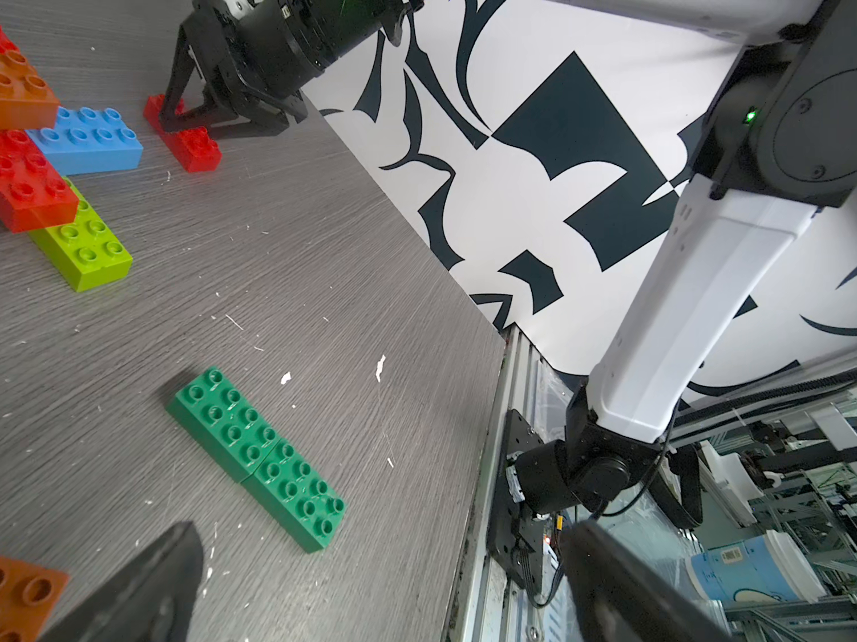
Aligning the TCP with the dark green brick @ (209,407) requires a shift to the left.
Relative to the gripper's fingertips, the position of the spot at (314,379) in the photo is higher.
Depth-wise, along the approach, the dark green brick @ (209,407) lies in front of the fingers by 124 mm.
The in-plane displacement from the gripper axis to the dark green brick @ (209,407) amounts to 101 mm left and 56 mm down.
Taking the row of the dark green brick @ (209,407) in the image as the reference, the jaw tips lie below it.
